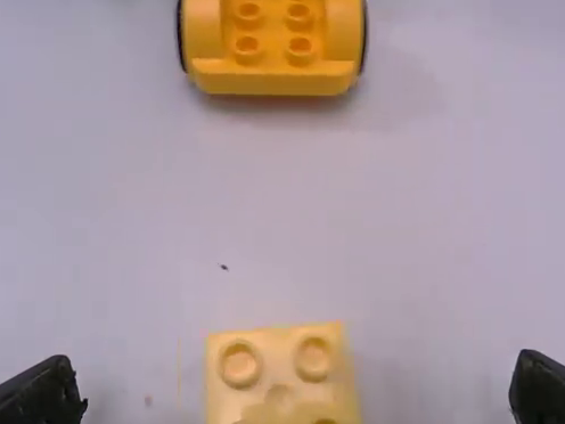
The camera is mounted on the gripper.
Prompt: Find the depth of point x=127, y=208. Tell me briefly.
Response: It's about 13.8 cm away.

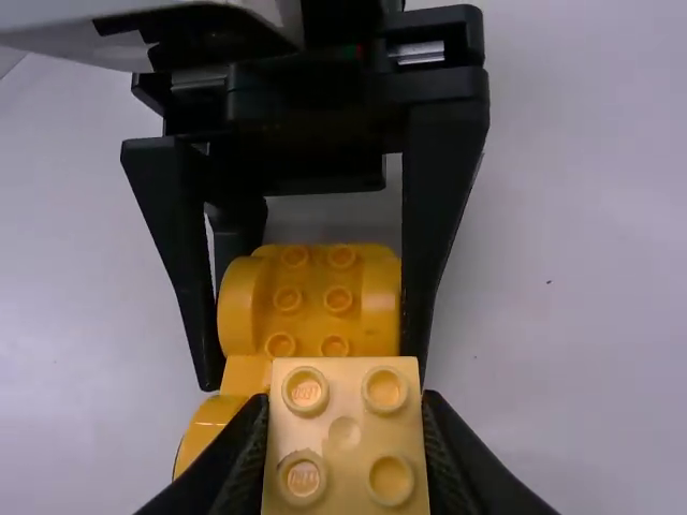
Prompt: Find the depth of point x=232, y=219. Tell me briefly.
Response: It's about 13.8 cm away.

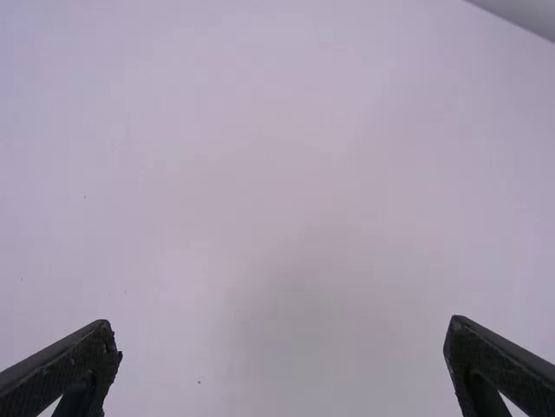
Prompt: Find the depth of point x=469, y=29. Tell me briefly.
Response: It's about 30.1 cm away.

